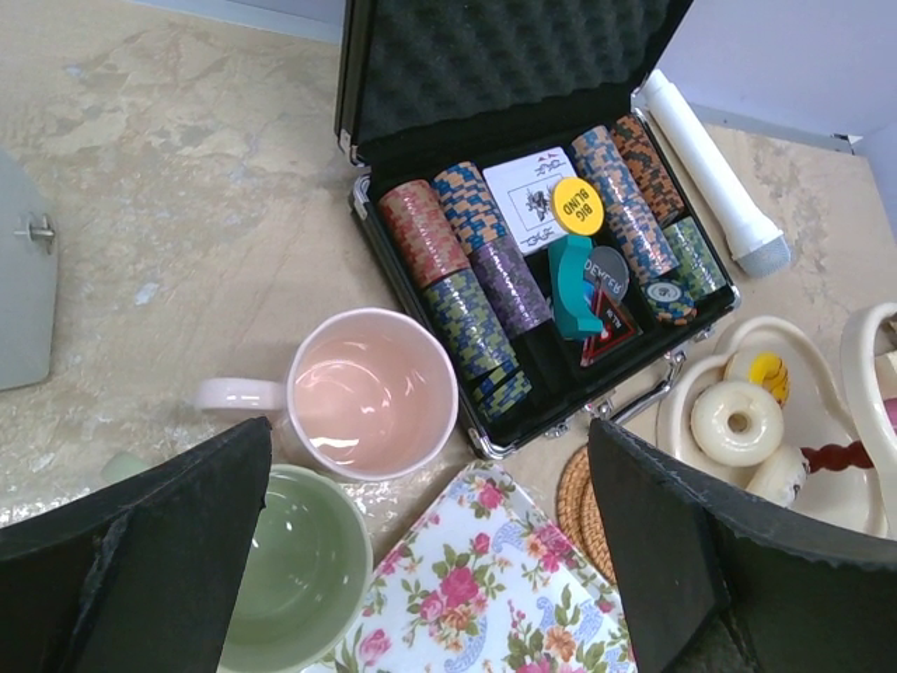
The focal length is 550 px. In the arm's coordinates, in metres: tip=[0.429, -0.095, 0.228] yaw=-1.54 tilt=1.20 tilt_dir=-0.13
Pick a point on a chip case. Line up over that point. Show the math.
Chip case: pixel (519, 84)
Spot straight below the gripper: (335, 470)
Offset right in the image ≈ 0.120 m
Offset up in the image ≈ 0.286 m
Image right, in the arm's axes = (cos(yaw), sin(yaw)) = (cos(-1.54), sin(-1.54)) = (0.031, -1.000)
Image up, in the arm's axes = (-sin(yaw), cos(yaw)) = (1.000, 0.031)
Move = offset right × image right + offset up × image up = 0.120 × (0.031, -1.000) + 0.286 × (1.000, 0.031) = (0.290, -0.111) m
Target = tip + move = (0.429, -0.095) + (0.290, -0.111) = (0.719, -0.206) m
Distance to move = √(0.290² + (-0.111)²) = 0.311 m
Lined up to begin with (within 0.02 m)? 0.311 ≥ 0.02, so no
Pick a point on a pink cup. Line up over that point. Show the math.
Pink cup: pixel (372, 393)
Spot straight below the gripper: (335, 470)
Offset right in the image ≈ 0.036 m
Offset up in the image ≈ 0.057 m
Image right, in the arm's axes = (cos(yaw), sin(yaw)) = (cos(-1.54), sin(-1.54)) = (0.031, -1.000)
Image up, in the arm's axes = (-sin(yaw), cos(yaw)) = (1.000, 0.031)
Move = offset right × image right + offset up × image up = 0.036 × (0.031, -1.000) + 0.057 × (1.000, 0.031) = (0.058, -0.034) m
Target = tip + move = (0.429, -0.095) + (0.058, -0.034) = (0.487, -0.129) m
Distance to move = √(0.058² + (-0.034)²) = 0.067 m
Lined up to begin with (within 0.02 m)? 0.067 ≥ 0.02, so no
